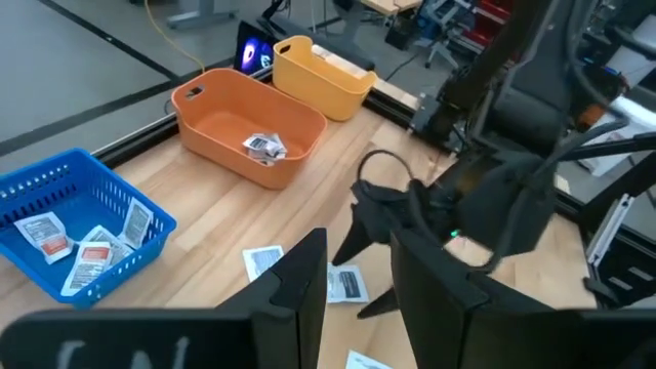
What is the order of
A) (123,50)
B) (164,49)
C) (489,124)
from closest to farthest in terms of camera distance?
1. (489,124)
2. (123,50)
3. (164,49)

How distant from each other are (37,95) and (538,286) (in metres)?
2.10

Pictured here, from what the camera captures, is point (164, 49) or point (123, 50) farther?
point (164, 49)

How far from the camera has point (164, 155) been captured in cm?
47.0

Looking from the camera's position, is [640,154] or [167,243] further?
[640,154]

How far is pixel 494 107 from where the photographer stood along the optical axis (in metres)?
0.29

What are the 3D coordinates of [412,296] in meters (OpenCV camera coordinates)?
(0.021, 0.028, 0.086)

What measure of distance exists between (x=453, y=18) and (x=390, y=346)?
387.5 cm

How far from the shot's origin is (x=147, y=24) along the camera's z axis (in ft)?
7.69

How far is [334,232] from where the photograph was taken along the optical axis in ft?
1.55

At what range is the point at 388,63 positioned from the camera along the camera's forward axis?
329.3cm

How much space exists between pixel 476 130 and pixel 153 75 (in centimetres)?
213.7

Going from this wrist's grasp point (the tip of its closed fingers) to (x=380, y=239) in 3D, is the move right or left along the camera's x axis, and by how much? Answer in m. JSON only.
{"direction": "right", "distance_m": 0.035}

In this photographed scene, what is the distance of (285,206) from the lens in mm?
478

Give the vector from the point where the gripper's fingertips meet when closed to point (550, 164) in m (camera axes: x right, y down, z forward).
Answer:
(0.149, -0.036, 0.129)

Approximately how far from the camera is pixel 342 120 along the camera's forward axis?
67.7 centimetres

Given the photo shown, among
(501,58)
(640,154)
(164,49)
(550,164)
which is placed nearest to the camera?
(550,164)

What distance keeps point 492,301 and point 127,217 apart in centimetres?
38.8

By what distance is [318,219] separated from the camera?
47.9 centimetres

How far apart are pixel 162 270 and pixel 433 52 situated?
386.6 cm

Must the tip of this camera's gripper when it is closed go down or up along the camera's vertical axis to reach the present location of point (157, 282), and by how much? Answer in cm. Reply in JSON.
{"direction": "down", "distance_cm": 8.1}

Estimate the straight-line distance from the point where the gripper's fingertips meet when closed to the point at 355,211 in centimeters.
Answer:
27.7

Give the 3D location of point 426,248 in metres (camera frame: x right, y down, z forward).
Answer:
(0.025, 0.016, 0.087)

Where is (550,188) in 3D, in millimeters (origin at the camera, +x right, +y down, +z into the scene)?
(159, 0, 238)

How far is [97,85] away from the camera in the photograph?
174.8cm

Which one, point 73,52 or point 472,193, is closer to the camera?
point 472,193

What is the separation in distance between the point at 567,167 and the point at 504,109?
10.890ft
